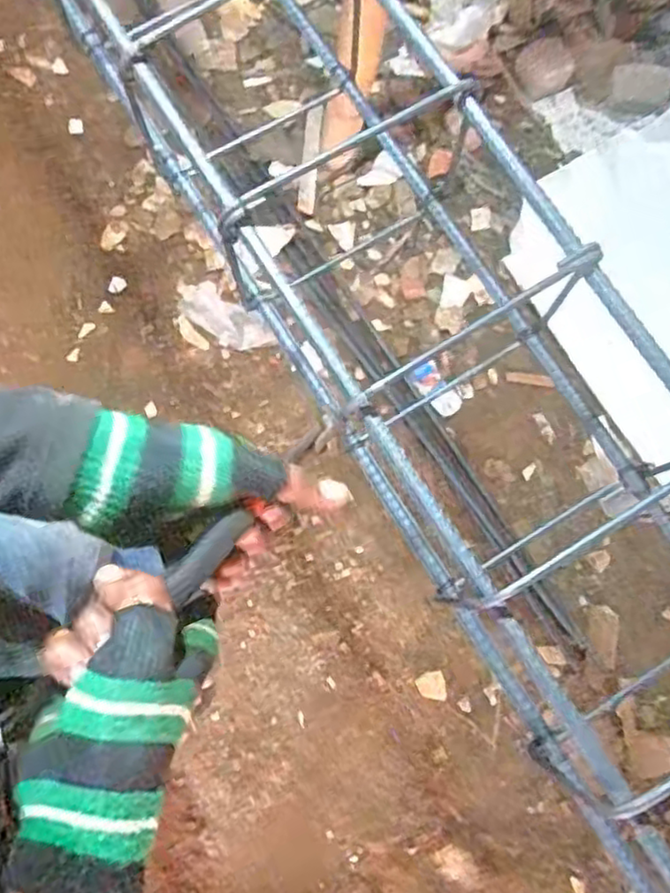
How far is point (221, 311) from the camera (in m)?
1.40
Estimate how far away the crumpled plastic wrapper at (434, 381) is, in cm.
142.5
